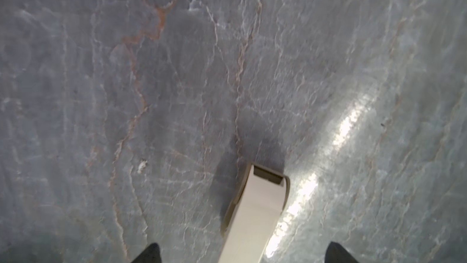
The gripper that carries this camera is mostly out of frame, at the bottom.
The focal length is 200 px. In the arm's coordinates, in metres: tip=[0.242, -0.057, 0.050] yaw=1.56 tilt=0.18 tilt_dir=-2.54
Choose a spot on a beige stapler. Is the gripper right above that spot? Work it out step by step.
Beige stapler: at (252, 225)
Where the gripper would land: (246, 236)
Error right in the picture ≈ 0.003 m
Error up in the picture ≈ 0.006 m
Picture right, in the arm's axes = (cos(yaw), sin(yaw)) = (cos(1.56), sin(1.56)) = (0.011, 1.000)
Picture up, in the arm's axes = (-sin(yaw), cos(yaw)) = (-1.000, 0.011)
Move = error right * picture right + error up * picture up = 0.003 * (0.011, 1.000) + 0.006 * (-1.000, 0.011) = (-0.006, 0.003) m
Goal = tip + move = (0.242, -0.057) + (-0.006, 0.003) = (0.236, -0.054) m
Distance to move = sqrt((-0.006)^2 + 0.003^2) = 0.007 m
Lined up (within 0.02 m)? 0.007 < 0.02, so yes
